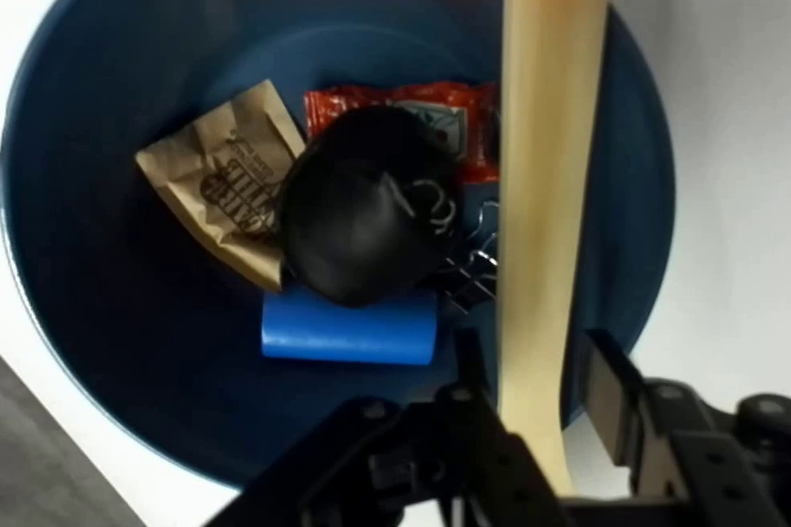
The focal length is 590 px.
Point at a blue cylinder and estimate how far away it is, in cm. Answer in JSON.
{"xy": [348, 329], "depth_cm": 19.8}
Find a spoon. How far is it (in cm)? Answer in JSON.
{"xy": [544, 209], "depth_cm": 14.4}
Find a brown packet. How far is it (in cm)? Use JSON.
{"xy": [219, 181], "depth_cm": 18.7}
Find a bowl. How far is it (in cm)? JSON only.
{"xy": [111, 321], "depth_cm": 17.2}
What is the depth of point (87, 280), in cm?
16.6
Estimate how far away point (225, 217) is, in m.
0.188
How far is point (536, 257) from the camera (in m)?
0.151
